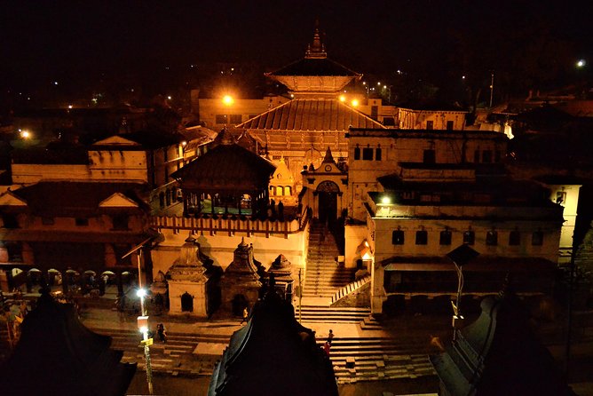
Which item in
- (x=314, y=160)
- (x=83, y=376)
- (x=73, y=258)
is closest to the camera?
(x=83, y=376)

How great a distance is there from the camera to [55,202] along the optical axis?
126 ft

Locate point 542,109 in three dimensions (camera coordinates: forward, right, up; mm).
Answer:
(56125, 26902, 9646)

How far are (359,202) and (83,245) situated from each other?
21036mm

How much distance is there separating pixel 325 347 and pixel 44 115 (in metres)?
62.8

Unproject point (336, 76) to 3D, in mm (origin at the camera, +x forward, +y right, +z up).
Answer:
(47625, 3661, 11229)

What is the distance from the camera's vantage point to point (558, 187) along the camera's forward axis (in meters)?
35.4

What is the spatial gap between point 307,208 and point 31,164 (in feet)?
74.5

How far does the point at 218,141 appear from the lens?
160 ft

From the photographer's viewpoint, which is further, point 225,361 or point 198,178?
point 198,178

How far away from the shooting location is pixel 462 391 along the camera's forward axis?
10992mm

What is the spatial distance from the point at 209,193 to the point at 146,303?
8637 mm

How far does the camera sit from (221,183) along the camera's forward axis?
119 ft

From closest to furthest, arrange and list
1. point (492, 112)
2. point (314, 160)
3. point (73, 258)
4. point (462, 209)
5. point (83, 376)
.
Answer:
1. point (83, 376)
2. point (462, 209)
3. point (73, 258)
4. point (314, 160)
5. point (492, 112)

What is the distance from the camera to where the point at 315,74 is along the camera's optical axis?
47.9 metres

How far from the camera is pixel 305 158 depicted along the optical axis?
4531 centimetres

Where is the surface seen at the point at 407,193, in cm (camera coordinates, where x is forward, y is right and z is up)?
(3419, 735, 32)

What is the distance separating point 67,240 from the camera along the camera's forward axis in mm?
37531

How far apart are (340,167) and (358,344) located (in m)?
17.3

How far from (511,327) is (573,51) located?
70889 mm

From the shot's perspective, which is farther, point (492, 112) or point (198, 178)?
point (492, 112)

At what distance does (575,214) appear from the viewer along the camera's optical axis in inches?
1404

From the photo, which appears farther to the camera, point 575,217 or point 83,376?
point 575,217
